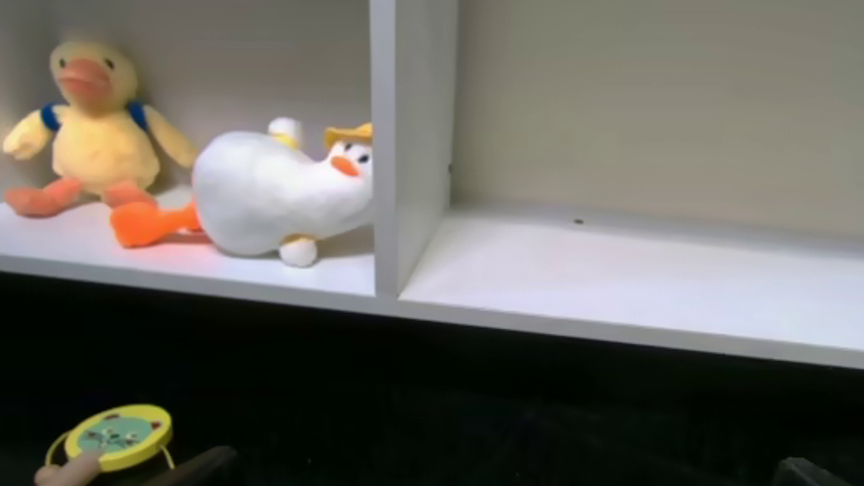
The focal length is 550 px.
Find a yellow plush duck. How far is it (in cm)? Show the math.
Position in the image: (104, 161)
Endpoints: (83, 43), (103, 198)
Size in the image = sqrt((103 - 83)^2 + (198 - 43)^2) = 156 px
Actual size: about 10.9 cm
Depth = focal length * actual size / size in the image = 550 * 10.9 / 156 = 38.4 cm
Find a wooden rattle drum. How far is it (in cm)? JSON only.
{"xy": [122, 436], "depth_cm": 29.7}
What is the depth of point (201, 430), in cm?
31.9
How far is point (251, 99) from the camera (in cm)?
44.5
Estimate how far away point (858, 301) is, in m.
0.368
